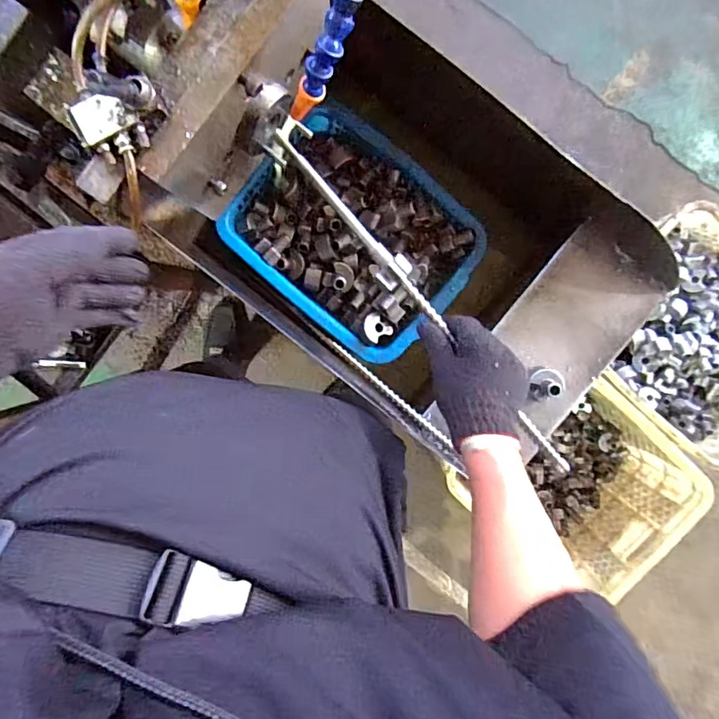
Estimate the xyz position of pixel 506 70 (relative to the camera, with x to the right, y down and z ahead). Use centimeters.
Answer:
(38.3, -75.6, 127.9)

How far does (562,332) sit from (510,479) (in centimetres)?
26.8

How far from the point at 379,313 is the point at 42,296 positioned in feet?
1.430

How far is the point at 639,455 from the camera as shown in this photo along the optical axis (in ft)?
3.599

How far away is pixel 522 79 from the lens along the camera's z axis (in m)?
1.281

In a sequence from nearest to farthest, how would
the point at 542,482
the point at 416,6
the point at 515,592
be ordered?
the point at 515,592, the point at 542,482, the point at 416,6

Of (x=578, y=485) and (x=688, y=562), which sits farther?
(x=688, y=562)

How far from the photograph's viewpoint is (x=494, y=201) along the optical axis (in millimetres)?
750

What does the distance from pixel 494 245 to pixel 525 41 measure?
0.841m

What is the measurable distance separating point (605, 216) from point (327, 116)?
0.394 meters

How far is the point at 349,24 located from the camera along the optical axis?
398 millimetres

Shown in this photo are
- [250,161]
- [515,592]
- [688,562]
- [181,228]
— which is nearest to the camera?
[515,592]

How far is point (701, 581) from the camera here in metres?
1.368

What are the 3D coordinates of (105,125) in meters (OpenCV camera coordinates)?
(-0.224, -0.206, 0.425)

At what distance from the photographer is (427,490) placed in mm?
1390

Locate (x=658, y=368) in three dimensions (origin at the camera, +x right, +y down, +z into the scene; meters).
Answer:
(0.557, 0.015, 0.937)

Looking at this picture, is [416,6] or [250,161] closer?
[250,161]

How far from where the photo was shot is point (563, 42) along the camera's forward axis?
49.17 inches

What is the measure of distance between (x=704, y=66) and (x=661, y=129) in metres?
0.161

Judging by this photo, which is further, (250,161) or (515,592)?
(250,161)

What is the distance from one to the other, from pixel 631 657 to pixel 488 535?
149 millimetres

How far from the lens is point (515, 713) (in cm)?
22.5

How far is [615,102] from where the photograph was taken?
126.5 cm
